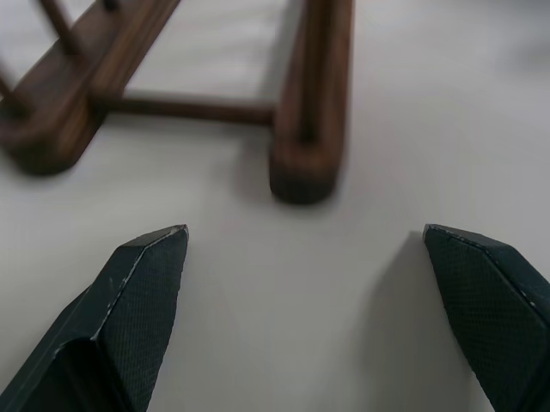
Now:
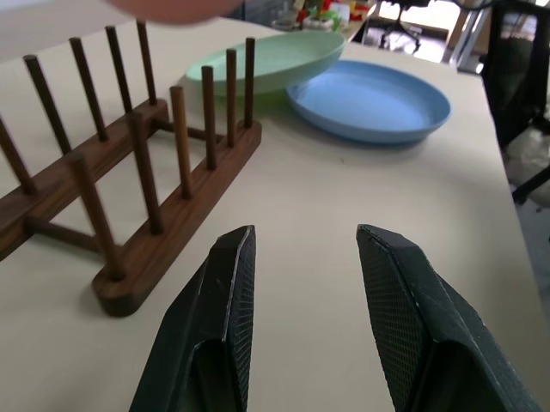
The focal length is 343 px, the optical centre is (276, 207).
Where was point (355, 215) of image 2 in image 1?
out of view
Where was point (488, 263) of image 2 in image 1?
out of view
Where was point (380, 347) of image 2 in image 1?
on the gripper
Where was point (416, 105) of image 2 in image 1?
out of view
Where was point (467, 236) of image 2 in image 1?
out of view
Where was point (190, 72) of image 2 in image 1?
out of view
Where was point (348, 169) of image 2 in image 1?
out of view
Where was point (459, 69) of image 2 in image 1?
out of view
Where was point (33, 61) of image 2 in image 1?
out of view
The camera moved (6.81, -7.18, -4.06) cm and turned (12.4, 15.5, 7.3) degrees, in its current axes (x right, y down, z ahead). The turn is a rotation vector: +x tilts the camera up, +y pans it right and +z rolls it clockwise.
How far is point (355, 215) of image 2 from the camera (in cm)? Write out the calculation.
Match in image 1: out of view, so can't triangulate
Depth by eye ≈ 27.7 cm
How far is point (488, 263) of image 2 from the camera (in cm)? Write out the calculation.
Match in image 1: out of view, so can't triangulate
Depth by eye ≈ 25.3 cm
